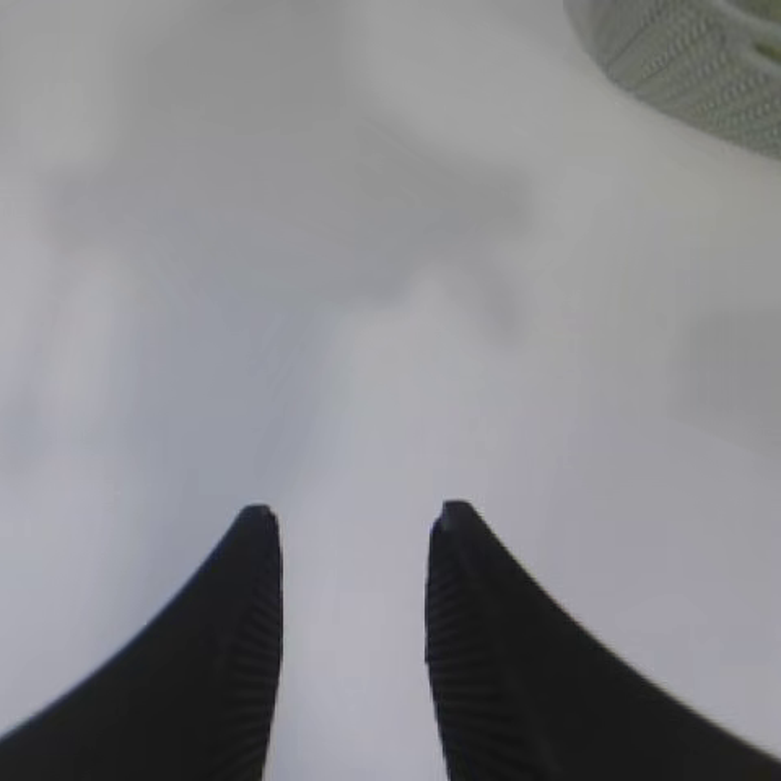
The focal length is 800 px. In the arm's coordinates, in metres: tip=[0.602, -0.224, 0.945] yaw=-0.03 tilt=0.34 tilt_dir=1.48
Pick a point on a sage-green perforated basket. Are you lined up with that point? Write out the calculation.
Sage-green perforated basket: at (715, 72)
Spot straight below the gripper: (333, 393)
Offset right in the image ≈ 0.108 m
Offset up in the image ≈ 0.095 m
Image right, in the arm's axes = (cos(yaw), sin(yaw)) = (cos(-0.03), sin(-0.03)) = (1.000, -0.030)
Image up, in the arm's axes = (-sin(yaw), cos(yaw)) = (0.030, 1.000)
Move = offset right * image right + offset up * image up = 0.108 * (1.000, -0.030) + 0.095 * (0.030, 1.000) = (0.111, 0.092) m
Target = tip + move = (0.602, -0.224) + (0.111, 0.092) = (0.713, -0.132) m
Distance to move = sqrt(0.111^2 + 0.092^2) = 0.144 m
Lined up (within 0.02 m)? 0.144 >= 0.02, so no
